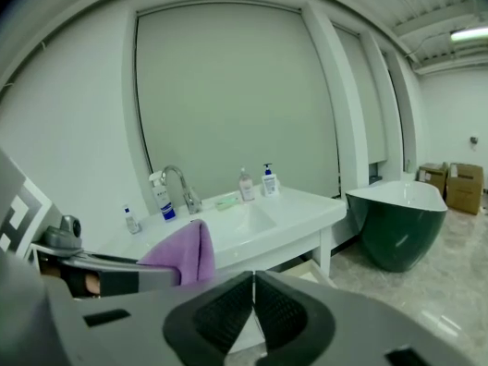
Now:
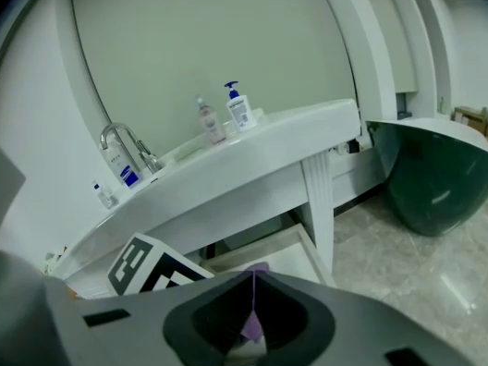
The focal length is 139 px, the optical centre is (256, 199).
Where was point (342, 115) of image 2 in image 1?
[339, 209]
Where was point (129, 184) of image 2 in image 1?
[167, 218]
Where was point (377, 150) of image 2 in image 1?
[352, 211]
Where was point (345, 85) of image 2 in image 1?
[331, 157]
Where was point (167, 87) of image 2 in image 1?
[207, 144]
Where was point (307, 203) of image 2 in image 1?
[318, 246]
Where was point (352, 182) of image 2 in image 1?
[334, 235]
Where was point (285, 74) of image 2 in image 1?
[291, 152]
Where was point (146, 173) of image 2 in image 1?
[183, 211]
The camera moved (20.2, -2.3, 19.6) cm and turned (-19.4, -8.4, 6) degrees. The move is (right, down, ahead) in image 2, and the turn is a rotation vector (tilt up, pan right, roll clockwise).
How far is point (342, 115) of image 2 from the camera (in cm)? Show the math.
Match in image 1: (339, 209)
Lens distortion: too large to triangulate
Estimated depth ≈ 13.3 cm
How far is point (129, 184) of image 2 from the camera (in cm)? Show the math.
Match in image 1: (167, 218)
Lens distortion: too large to triangulate
Estimated depth ≈ 47.5 cm
